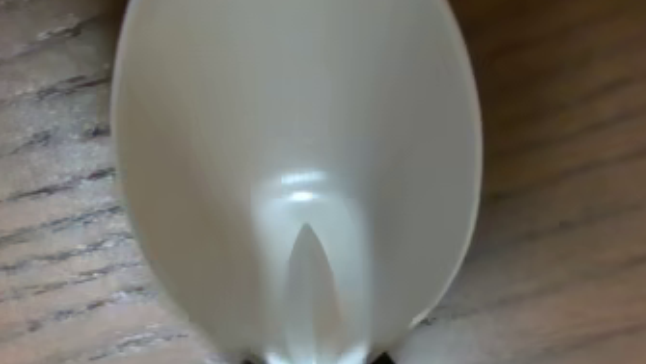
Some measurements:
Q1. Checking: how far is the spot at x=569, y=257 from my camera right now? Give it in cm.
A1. 8.4 cm

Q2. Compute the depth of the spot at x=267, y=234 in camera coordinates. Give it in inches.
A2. 3.1 in

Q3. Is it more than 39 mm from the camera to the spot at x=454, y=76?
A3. yes

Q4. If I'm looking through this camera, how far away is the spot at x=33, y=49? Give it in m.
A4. 0.067 m

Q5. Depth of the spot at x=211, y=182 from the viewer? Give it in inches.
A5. 3.0 in

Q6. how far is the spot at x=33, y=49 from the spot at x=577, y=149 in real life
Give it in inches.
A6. 2.5 in

